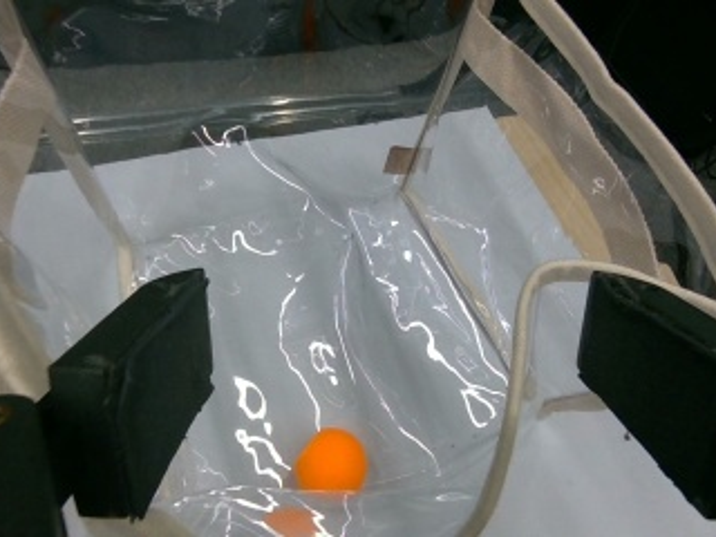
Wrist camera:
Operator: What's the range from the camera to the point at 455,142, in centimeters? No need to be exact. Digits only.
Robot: 44
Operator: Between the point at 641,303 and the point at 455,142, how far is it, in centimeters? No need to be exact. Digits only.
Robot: 38
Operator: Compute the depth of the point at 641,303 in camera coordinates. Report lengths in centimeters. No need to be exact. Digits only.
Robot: 8
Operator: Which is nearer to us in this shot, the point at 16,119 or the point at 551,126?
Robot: point at 16,119
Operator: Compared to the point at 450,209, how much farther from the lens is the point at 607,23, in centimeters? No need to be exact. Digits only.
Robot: 80
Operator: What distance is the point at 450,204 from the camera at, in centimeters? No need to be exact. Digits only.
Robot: 41
